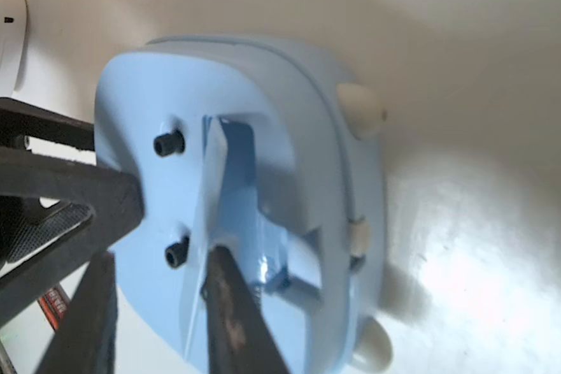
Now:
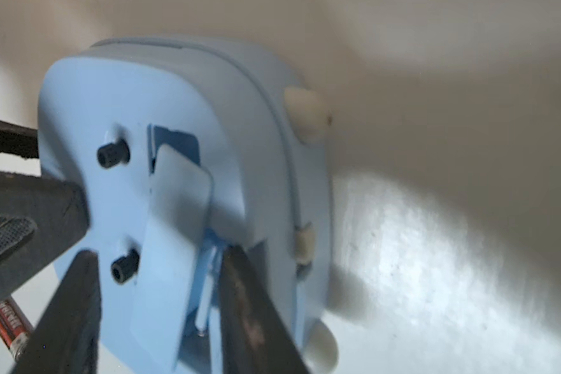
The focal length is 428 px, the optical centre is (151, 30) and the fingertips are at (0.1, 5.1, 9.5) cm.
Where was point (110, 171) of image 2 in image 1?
[165, 160]
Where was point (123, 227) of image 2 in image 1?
[176, 214]
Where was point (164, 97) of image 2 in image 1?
[221, 91]
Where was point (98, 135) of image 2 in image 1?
[154, 126]
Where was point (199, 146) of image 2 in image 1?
[254, 137]
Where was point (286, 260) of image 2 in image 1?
[339, 252]
